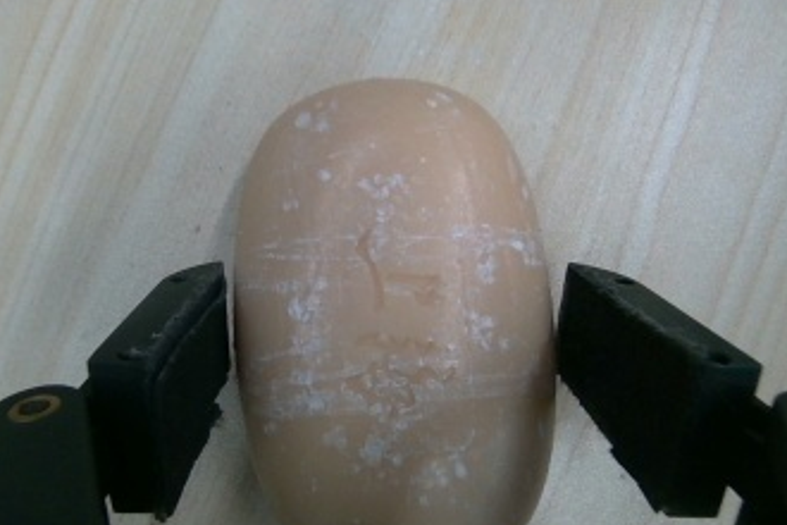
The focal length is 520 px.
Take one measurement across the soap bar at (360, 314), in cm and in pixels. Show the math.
Actual size ≈ 5.1 cm
Opposite edges: (234, 314), (552, 314)
Size in pixels = 552 - 234 = 318 px
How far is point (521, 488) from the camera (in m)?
0.076
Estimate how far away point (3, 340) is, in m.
0.115
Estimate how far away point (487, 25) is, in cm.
11.9
